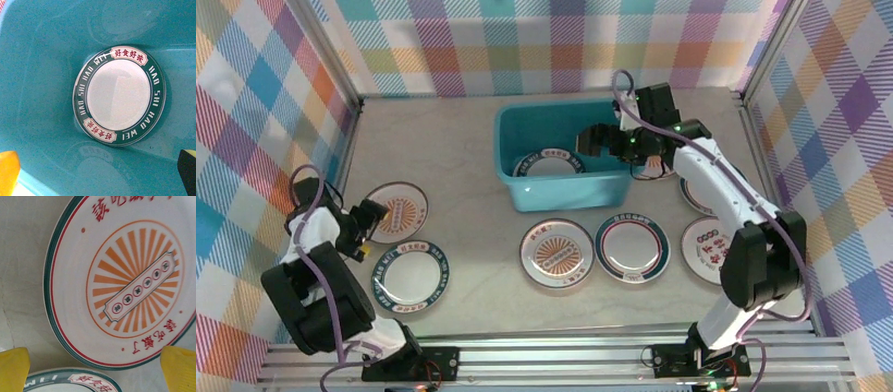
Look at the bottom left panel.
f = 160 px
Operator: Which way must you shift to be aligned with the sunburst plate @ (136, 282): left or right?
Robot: Right.
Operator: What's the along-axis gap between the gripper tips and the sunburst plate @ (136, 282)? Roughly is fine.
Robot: 0.07 m.
